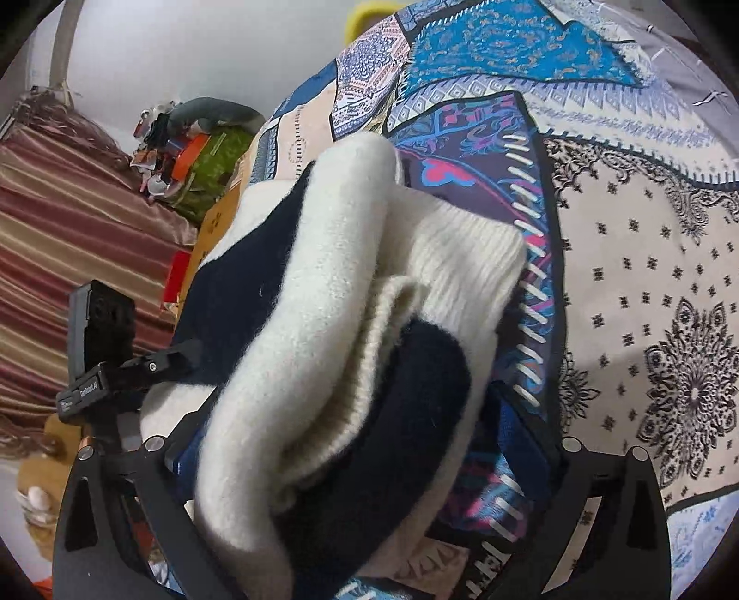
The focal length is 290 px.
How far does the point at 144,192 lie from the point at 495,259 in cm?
214.7

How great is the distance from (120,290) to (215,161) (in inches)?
37.03

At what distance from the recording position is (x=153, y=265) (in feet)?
4.665

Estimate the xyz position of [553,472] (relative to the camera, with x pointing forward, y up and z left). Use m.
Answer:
(0.055, -0.045, -0.052)

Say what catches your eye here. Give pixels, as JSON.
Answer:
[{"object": "garment", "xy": [333, 295]}, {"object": "striped curtain", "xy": [78, 240]}, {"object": "bedspread", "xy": [647, 286]}]

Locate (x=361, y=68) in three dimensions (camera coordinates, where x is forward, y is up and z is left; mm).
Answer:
(366, 410, -1)

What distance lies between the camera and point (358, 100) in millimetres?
373

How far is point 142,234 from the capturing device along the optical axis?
1376mm

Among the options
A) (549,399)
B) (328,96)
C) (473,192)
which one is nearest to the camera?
(549,399)

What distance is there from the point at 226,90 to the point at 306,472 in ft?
5.918

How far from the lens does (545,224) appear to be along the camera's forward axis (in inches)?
4.40

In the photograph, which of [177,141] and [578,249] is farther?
[177,141]

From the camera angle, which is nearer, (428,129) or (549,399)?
(549,399)

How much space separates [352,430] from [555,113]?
22.2 cm

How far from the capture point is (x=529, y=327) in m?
0.111

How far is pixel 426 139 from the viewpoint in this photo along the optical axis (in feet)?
0.576

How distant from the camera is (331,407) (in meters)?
0.072

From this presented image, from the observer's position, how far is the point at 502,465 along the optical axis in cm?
8.9
